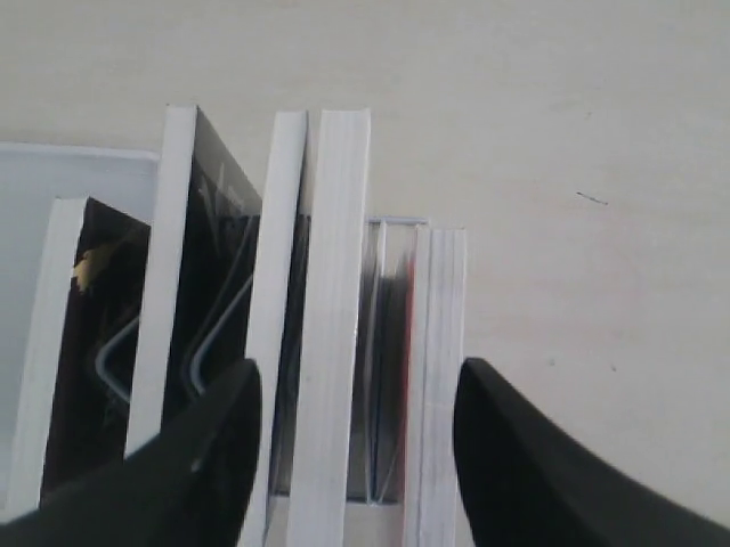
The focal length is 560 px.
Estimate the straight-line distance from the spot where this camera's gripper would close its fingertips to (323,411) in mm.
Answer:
61

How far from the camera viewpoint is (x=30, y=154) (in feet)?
1.394

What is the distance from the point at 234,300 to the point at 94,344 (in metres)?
0.065

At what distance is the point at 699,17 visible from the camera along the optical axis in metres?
0.418

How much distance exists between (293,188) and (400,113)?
9.62 inches

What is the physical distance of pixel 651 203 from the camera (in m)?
0.395

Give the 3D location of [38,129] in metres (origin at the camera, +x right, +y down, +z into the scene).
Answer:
(-0.247, -0.092, 0.432)

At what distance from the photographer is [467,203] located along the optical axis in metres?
0.403

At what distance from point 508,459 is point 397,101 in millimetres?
362

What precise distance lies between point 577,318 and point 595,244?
53 millimetres

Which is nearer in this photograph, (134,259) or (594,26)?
(134,259)

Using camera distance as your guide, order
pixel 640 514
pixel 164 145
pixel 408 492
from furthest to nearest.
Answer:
1. pixel 164 145
2. pixel 408 492
3. pixel 640 514

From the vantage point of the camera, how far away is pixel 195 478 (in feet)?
0.243

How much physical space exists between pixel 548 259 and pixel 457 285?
0.764 feet

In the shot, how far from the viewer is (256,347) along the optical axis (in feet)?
0.603

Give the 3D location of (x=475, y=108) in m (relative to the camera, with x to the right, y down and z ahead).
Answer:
(0.082, -0.104, 0.415)

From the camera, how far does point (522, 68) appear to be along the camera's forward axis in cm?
41.8

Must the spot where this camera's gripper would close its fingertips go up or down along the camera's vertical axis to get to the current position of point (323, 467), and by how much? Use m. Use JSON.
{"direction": "down", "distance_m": 0.035}

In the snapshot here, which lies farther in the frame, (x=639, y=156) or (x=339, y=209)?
(x=639, y=156)

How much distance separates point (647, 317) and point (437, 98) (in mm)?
212

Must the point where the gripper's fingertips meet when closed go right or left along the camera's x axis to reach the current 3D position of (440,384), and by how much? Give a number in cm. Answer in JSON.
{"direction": "right", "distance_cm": 2.5}

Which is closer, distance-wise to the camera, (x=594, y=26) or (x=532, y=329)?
(x=532, y=329)

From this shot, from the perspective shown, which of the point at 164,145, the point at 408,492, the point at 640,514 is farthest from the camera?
the point at 164,145

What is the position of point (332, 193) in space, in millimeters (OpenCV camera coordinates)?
(-10, -19, 189)

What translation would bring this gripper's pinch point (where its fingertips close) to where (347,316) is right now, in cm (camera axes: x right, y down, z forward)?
(-0.5, -1.0, 6.2)

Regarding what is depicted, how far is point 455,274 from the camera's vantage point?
182 millimetres

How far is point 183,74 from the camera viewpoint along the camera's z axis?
43.3cm
